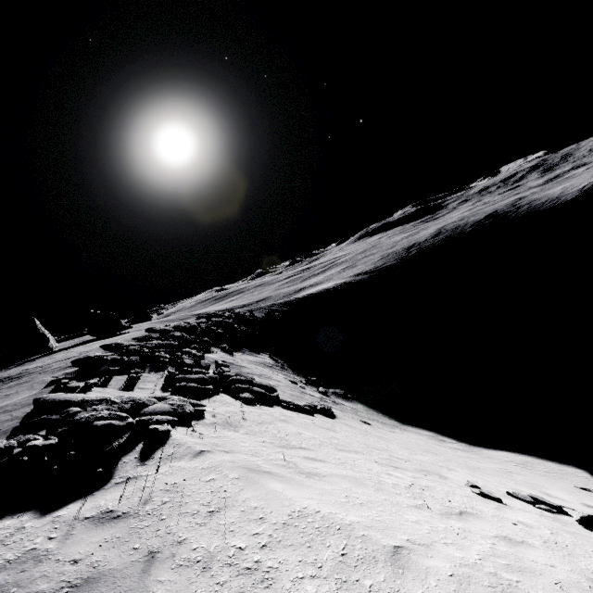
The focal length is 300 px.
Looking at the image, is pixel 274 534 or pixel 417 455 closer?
pixel 274 534

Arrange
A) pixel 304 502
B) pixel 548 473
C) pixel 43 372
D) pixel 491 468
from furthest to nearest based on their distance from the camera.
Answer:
pixel 43 372 → pixel 548 473 → pixel 491 468 → pixel 304 502

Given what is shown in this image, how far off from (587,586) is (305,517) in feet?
12.5

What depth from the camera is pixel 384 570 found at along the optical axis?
11.3 feet

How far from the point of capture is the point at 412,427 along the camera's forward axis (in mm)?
20500

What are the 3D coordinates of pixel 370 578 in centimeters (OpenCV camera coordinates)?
(83, 318, 334)

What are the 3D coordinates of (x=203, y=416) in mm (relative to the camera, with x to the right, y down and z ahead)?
(-3042, 3920, 9688)

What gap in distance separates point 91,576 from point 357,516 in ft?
11.4

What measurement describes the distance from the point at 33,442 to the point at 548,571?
9013 mm

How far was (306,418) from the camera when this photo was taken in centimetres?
1363

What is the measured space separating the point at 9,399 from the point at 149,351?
6329 mm

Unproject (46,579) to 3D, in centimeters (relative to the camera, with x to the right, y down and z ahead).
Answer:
(-287, 325, 341)

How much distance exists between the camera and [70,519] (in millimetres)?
4371

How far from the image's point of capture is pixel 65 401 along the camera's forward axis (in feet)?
25.1

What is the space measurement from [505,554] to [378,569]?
2421 mm

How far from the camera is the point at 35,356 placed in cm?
4462

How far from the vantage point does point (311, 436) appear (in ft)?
33.9

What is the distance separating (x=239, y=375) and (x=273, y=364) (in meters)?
9.35

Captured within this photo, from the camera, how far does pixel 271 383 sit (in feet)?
63.8

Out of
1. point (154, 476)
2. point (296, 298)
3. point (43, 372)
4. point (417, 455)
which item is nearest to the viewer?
point (154, 476)

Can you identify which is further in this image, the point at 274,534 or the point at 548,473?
the point at 548,473

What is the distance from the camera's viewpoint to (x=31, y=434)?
257 inches
